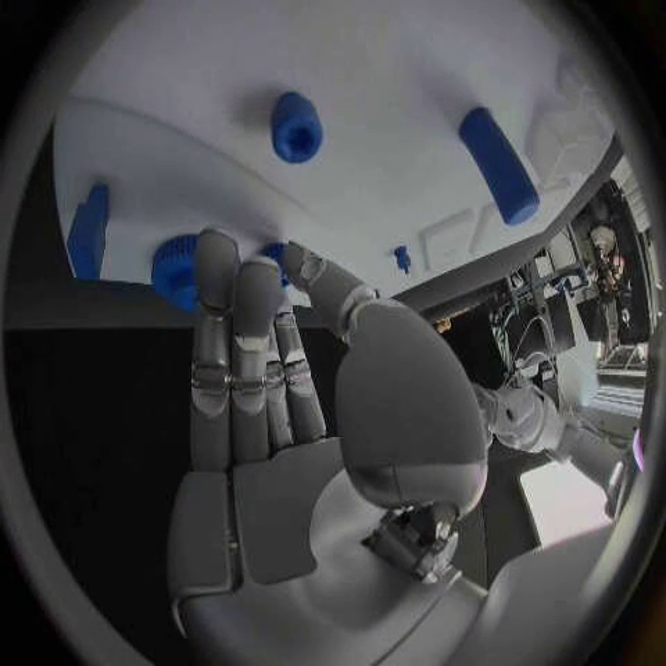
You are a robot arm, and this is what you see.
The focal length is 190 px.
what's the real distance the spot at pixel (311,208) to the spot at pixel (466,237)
16.6 cm
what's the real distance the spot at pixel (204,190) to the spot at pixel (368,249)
12.8 cm
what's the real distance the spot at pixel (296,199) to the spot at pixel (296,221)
1.8 cm
